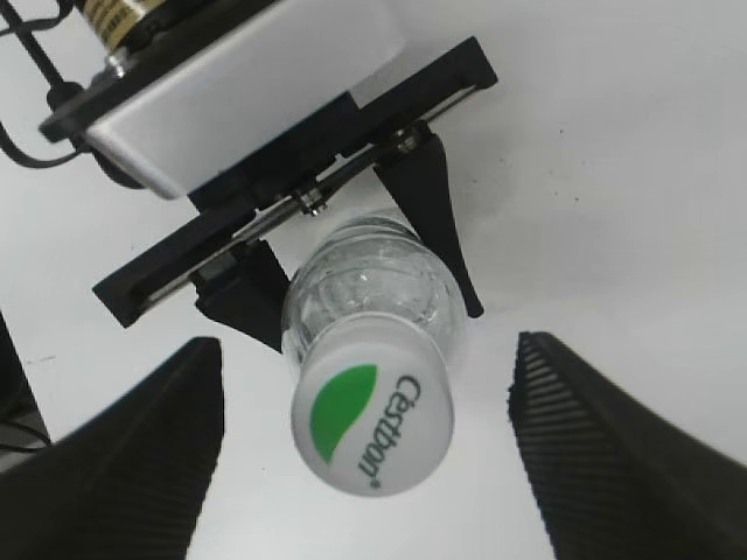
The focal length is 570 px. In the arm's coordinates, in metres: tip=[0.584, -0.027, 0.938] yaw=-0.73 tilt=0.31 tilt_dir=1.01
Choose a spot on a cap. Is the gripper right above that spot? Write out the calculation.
Cap: pixel (372, 420)
Spot straight below the gripper: (370, 378)
Gap right in the image ≈ 0.001 m
Gap up in the image ≈ -0.004 m
Image right, in the arm's axes = (cos(yaw), sin(yaw)) = (cos(-0.73), sin(-0.73)) = (0.745, -0.667)
Image up, in the arm's axes = (-sin(yaw), cos(yaw)) = (0.667, 0.745)
Move = gap right · image right + gap up · image up = 0.001 · (0.745, -0.667) + (-0.004) · (0.667, 0.745) = (-0.002, -0.004) m
New position = tip + move = (0.584, -0.027) + (-0.002, -0.004) = (0.582, -0.031) m
Distance to move = √((-0.002)² + (-0.004)²) = 0.004 m
Lined up (within 0.02 m)? 0.004 < 0.02, so yes
